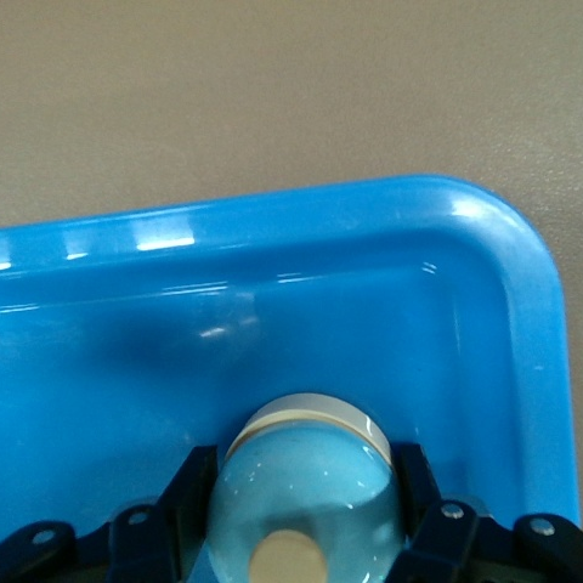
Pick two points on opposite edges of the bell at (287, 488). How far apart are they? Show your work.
True span ≈ 5.1 cm
Edge pixels: (214, 488), (397, 488)
Apparent span = 397 - 214 = 183 px
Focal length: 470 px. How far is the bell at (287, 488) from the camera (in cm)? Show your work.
Depth = focal length * true span / apparent span = 470 * 5.1 / 183 = 13.1 cm
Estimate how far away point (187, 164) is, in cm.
15.7
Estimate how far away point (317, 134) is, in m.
0.153
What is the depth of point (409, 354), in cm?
15.1
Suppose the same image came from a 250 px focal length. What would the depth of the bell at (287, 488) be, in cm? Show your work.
Depth = focal length * true span / apparent span = 250 * 5.1 / 183 = 7.0 cm
